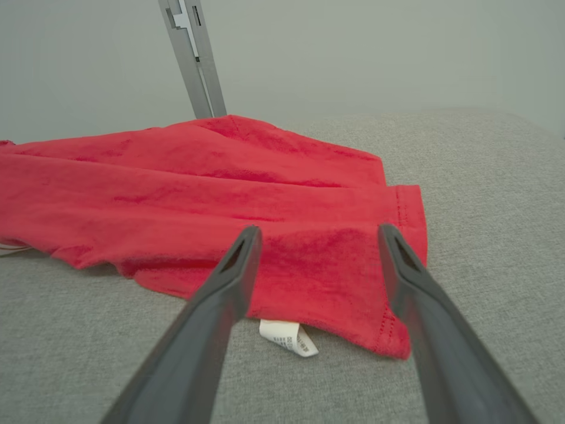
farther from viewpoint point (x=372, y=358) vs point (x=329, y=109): point (x=329, y=109)
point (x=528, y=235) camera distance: 20.1cm
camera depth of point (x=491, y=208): 22.6cm
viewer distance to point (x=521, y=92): 67.1cm
